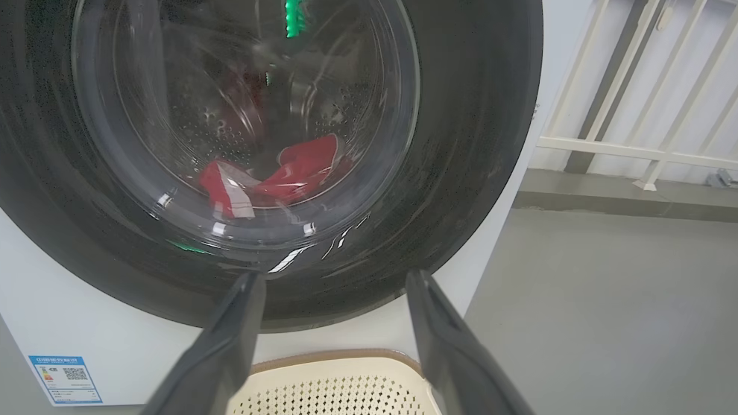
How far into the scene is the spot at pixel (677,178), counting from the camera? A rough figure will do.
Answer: Around 144 cm.
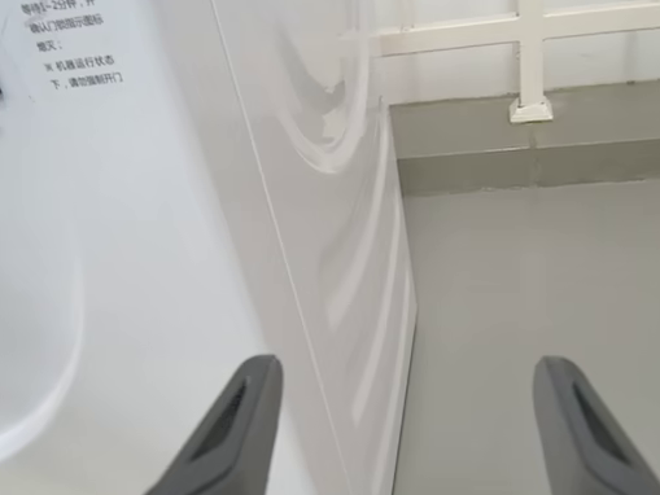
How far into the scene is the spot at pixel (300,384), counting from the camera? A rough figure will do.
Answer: Around 35 cm.
